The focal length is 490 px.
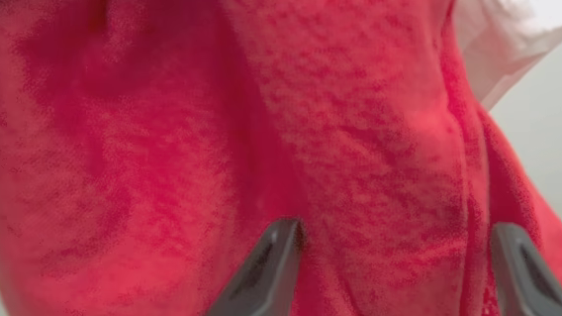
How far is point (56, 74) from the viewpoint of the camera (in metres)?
0.092

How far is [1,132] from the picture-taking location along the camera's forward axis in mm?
89

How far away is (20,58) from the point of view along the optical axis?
88 millimetres

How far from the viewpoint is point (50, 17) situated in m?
0.087

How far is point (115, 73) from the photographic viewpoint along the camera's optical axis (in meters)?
0.096

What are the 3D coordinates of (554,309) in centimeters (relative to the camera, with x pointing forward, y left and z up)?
(6.8, -4.3, -2.4)

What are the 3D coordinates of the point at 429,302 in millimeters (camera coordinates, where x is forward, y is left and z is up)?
(91, -29, -29)

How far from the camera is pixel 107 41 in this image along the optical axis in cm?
9.4

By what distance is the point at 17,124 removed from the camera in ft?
0.294

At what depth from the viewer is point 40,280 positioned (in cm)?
9.6

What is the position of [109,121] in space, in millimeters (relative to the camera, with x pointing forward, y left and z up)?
(96, 30, 6)

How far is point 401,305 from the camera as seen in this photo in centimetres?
9.1
